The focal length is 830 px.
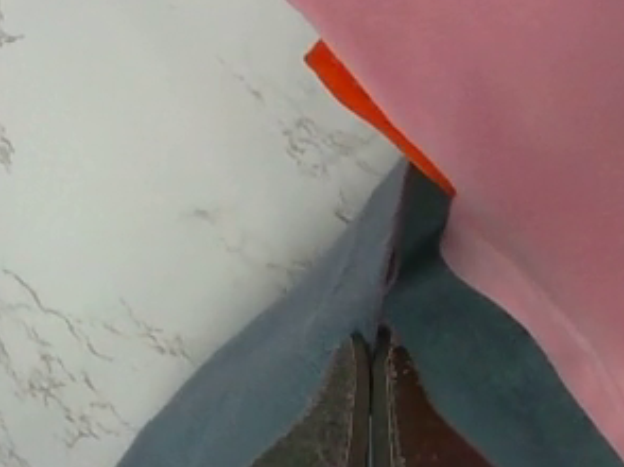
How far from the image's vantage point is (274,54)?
0.854ft

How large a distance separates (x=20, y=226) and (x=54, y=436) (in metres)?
0.095

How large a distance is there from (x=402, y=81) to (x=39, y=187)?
0.739ft

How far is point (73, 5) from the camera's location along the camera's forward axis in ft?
1.014

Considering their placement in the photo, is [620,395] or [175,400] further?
[175,400]

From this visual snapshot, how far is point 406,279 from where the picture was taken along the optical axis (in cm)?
21.1

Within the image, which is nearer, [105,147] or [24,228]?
[105,147]

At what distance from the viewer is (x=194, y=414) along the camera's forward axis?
294mm

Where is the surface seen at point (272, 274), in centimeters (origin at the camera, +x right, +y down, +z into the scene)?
(-1.3, 1.4, 28.0)

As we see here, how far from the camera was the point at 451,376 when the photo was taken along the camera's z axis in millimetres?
202

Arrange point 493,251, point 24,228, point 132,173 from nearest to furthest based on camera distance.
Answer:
point 493,251 → point 132,173 → point 24,228

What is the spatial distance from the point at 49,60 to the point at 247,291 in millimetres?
120

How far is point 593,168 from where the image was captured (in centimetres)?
14.3

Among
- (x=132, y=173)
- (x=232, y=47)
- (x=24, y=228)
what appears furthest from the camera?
(x=24, y=228)

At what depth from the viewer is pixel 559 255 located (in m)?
0.151

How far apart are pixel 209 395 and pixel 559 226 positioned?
173 millimetres

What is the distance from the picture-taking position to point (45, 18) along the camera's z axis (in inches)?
12.57

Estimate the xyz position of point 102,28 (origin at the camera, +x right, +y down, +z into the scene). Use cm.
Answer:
(-7.3, -7.2, 30.2)

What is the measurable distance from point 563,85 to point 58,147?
23.6 centimetres

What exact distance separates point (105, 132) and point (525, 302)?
0.194m

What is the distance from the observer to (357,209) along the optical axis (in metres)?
0.255

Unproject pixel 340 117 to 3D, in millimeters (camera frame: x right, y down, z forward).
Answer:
(9, -35, 251)
